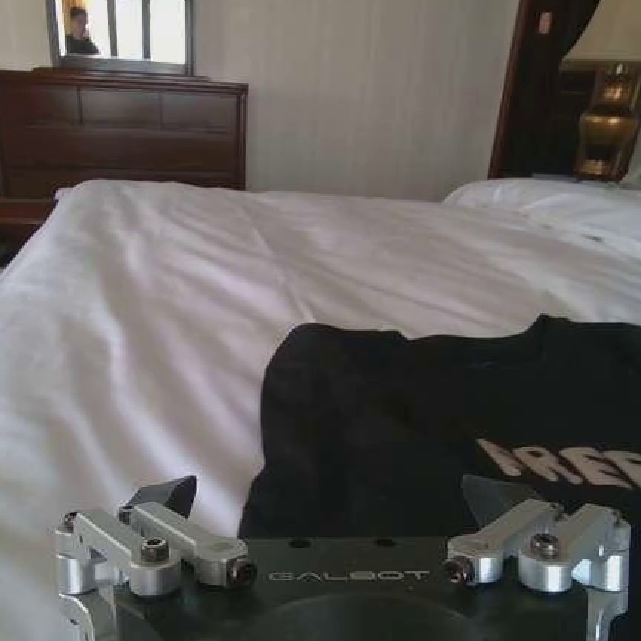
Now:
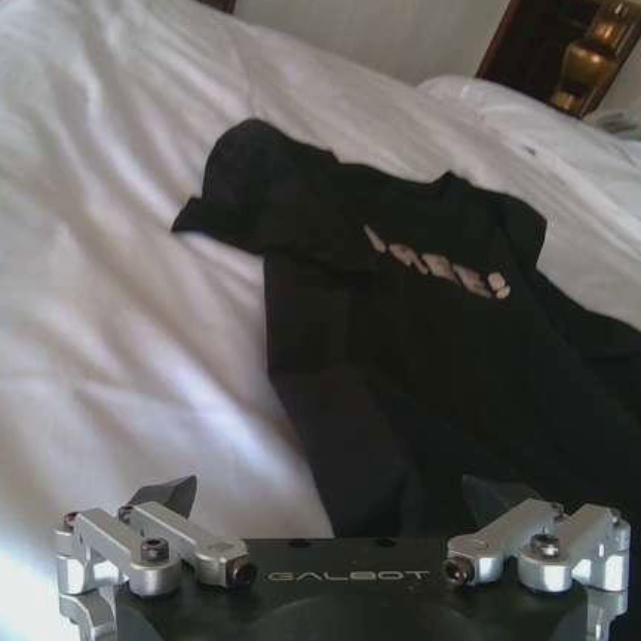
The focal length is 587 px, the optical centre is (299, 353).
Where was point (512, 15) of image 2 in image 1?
[509, 103]
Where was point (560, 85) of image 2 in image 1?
[583, 153]
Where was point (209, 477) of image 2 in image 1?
out of view
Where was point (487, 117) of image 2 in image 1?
[532, 214]
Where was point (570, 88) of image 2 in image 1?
[595, 154]
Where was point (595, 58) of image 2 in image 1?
[613, 120]
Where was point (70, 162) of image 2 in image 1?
[94, 472]
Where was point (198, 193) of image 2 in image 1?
[259, 460]
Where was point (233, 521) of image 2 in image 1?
out of view
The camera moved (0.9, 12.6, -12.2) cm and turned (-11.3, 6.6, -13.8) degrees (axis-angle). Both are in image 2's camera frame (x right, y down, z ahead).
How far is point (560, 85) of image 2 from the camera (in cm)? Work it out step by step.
Match in image 1: (583, 153)
Lens distortion: small
Corrected for the turn = (583, 153) rotated by (11.3, -6.6, 13.8) degrees = (576, 100)
Parallax in x = 576 - 560 = 16 px
Pixels from centre = 576 - 299 = 277 px
Depth = (focal length * move right - pixels from centre * move ahead) / parallax = (587 * 0.9 - 277 * (-12.2)) / 16 = (528.3 - (-3379.4)) / 16 = 3907.7 / 16 = 244.2 cm
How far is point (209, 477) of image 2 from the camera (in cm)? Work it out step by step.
Match in image 1: out of view, so can't triangulate
Depth by eye ~ 27.7 cm
